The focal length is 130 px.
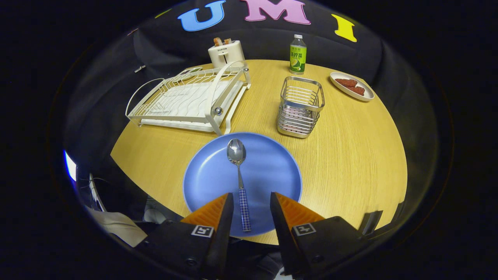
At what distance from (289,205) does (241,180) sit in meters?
0.106

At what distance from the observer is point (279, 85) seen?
1.171 feet

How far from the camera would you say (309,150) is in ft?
0.721

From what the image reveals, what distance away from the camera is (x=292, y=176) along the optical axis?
7.13 inches

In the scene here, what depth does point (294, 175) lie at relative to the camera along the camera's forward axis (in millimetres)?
179

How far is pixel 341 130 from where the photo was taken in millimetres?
235

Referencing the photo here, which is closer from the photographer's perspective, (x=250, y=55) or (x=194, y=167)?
(x=194, y=167)

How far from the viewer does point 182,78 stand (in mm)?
386

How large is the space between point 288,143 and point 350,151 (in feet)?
0.449

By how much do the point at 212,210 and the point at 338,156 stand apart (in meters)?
0.230

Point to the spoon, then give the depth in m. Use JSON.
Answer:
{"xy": [238, 176], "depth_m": 0.201}

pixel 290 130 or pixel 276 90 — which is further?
pixel 276 90

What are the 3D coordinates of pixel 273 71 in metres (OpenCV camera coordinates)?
(0.084, -0.340, 0.426)

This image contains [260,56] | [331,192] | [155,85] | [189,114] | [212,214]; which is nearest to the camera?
[212,214]

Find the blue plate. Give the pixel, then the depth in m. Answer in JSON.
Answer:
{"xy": [272, 171], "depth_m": 0.200}

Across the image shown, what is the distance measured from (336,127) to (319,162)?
117 millimetres

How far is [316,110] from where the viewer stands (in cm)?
16.1

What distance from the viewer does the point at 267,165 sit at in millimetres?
207

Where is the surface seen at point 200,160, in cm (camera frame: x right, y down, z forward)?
(-9.2, 3.0, 21.2)
